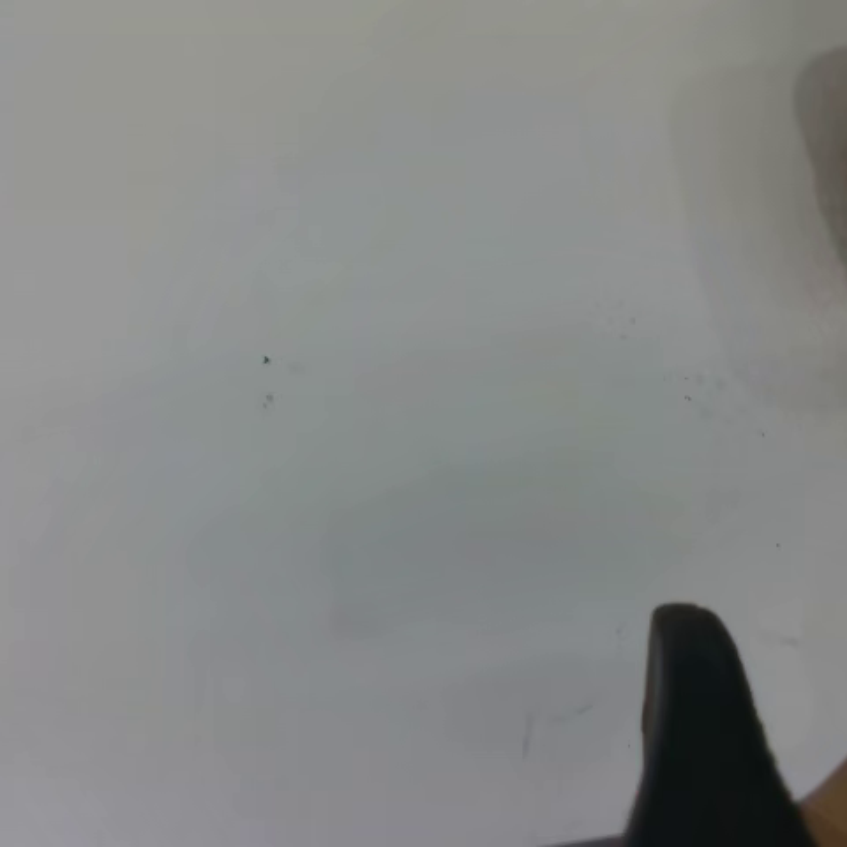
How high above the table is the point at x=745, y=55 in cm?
0.0 centimetres
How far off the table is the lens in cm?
42.1 centimetres
